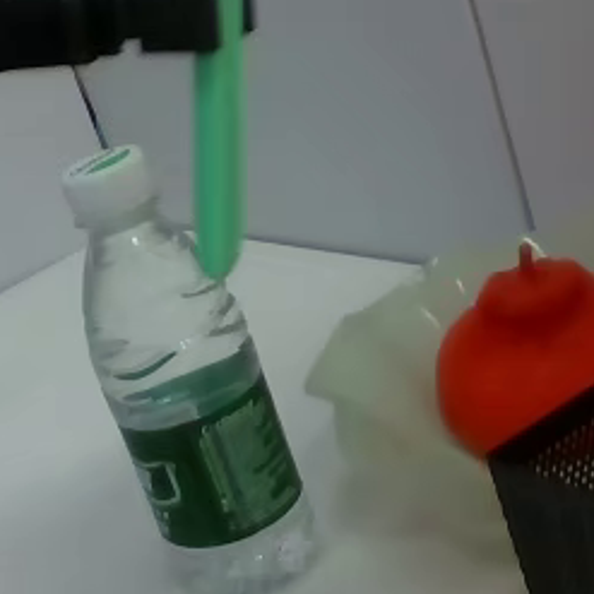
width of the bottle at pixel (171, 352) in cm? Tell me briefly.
The bottle at pixel (171, 352): about 5.7 cm.
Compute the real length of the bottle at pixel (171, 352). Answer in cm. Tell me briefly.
Around 17.7 cm, longest side.
